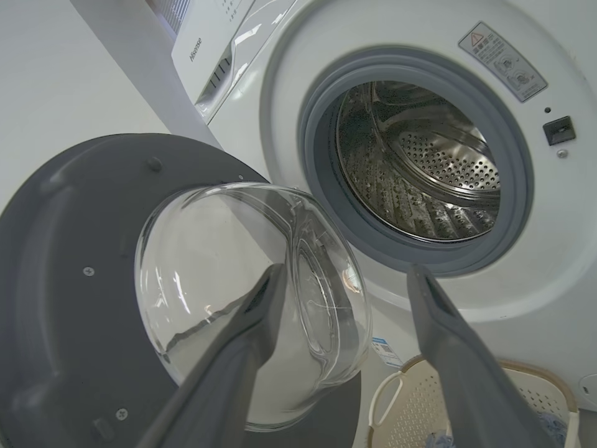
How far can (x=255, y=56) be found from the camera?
0.401m

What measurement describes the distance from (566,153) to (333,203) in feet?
1.045

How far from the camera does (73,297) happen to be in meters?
0.202

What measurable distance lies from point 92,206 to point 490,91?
1.098 feet

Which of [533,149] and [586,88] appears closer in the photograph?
[586,88]

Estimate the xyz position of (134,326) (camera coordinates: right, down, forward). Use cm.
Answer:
(-10.8, 6.8, 21.8)

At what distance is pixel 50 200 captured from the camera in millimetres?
221

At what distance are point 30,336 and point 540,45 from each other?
1.278 feet

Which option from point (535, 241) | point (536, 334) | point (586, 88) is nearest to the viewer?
point (586, 88)

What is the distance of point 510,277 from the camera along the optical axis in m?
0.360

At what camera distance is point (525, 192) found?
285 mm

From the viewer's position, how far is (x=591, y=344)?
1.038 feet

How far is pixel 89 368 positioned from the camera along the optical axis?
0.191 metres

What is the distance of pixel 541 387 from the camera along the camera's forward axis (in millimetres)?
386

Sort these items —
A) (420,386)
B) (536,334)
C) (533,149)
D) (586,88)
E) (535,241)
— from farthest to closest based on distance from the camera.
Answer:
(420,386) > (536,334) > (535,241) > (533,149) > (586,88)

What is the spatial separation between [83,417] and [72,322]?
0.174ft

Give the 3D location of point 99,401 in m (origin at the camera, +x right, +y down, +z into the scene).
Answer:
(-0.114, 0.102, 0.187)

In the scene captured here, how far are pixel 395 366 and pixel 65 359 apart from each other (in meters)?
0.682

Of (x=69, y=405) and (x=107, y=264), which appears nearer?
(x=69, y=405)

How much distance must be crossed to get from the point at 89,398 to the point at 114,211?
123mm

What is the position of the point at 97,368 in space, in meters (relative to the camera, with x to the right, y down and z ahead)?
(-0.118, 0.085, 0.193)

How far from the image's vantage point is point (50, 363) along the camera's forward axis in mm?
180

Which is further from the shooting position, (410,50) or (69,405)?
(410,50)
